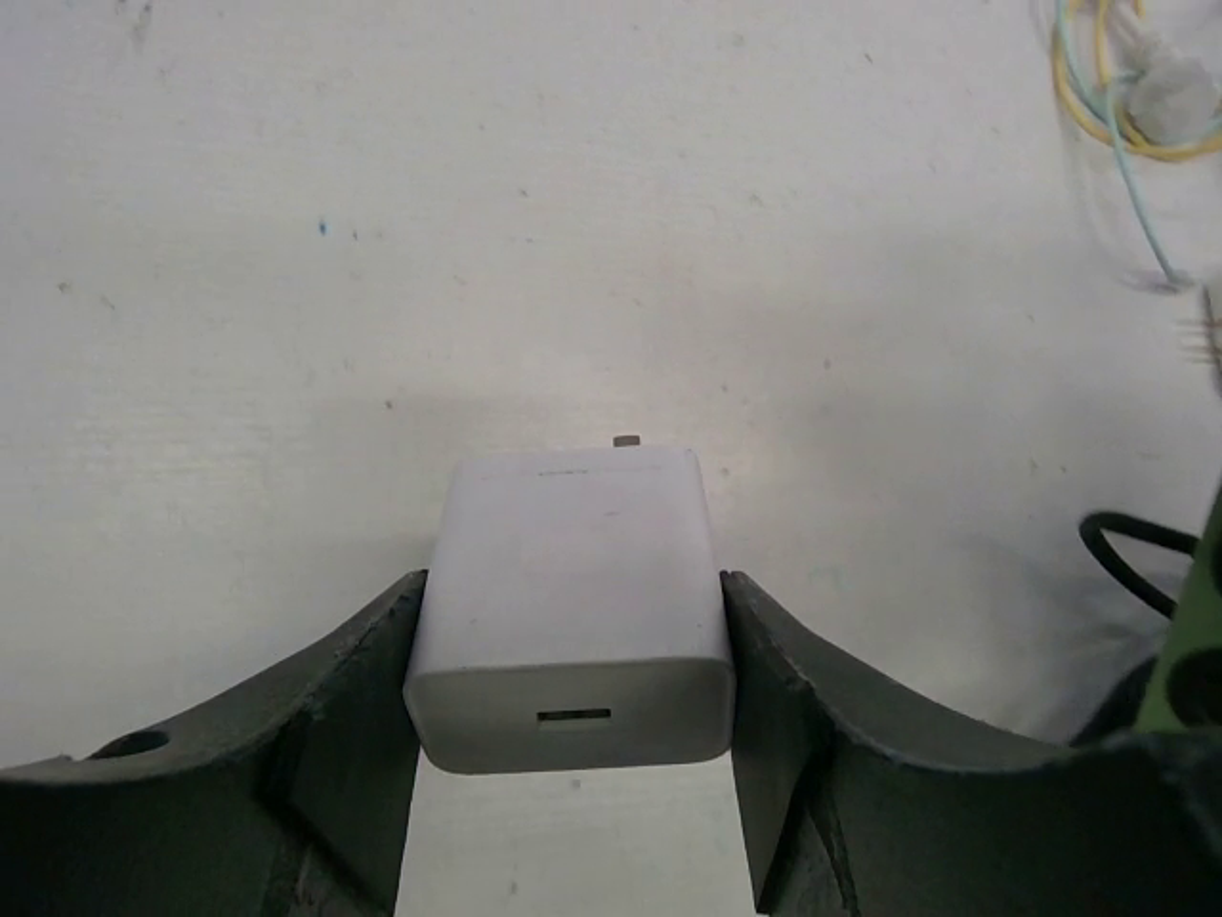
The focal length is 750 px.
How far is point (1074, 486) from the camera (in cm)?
30.9
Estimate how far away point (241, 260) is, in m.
0.238
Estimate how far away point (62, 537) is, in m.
0.216
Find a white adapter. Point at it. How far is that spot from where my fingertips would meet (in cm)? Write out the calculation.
Where the fingertips would meet: pixel (582, 588), depth ≈ 14.8 cm
White adapter: pixel (569, 650), depth ≈ 11.8 cm
Ahead = object depth − fingertip depth = 11.8 − 14.8 = -3.0 cm
Right of the fingertips ≈ 0.0 cm
Down from the fingertips ≈ 0.5 cm
Straight-line distance = √(ahead² + right² + down²) = √((-3.0)² + 0.0² + 0.5²) = 3.0 cm
